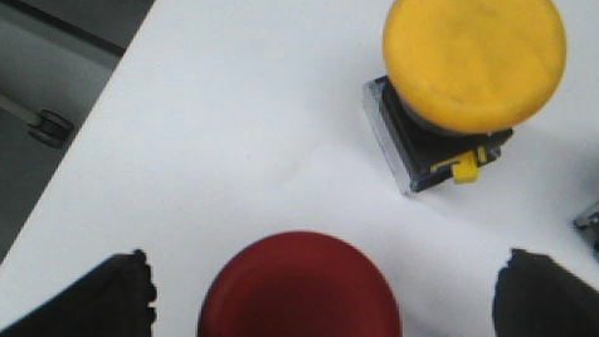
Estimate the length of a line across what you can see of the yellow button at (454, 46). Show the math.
Physical size ≈ 3.8 cm
Endpoints: (383, 46), (565, 46)
Size in pixels = 565 - 383 = 182 px
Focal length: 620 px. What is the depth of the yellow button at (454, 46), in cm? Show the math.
Distance = focal length · physical size / size in pixels = 620 · 3.8 / 182 = 12.9 cm
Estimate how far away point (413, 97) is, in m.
0.128
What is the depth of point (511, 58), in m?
0.127
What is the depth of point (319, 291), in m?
0.116
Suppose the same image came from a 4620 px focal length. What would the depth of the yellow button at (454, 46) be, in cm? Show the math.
Distance = focal length · physical size / size in pixels = 4620 · 3.8 / 182 = 96.5 cm
